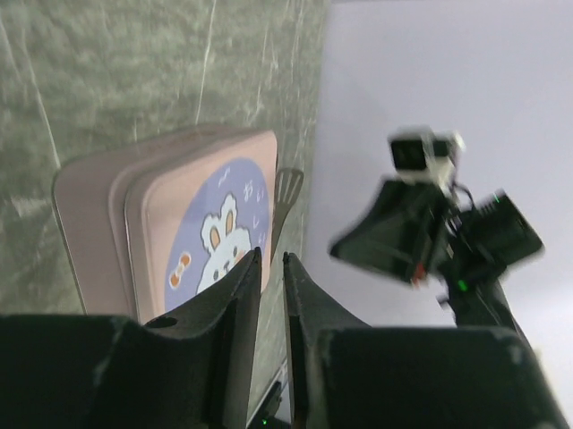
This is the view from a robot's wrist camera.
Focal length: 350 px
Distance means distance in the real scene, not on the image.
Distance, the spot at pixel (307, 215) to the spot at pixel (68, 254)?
53.1 cm
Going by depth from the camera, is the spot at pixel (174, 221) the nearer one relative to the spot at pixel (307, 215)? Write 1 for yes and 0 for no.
1
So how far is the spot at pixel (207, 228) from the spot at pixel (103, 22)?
14.8 cm
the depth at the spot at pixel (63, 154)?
20.9 cm
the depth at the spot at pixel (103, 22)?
21.9 cm
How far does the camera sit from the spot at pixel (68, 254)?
22.4 cm
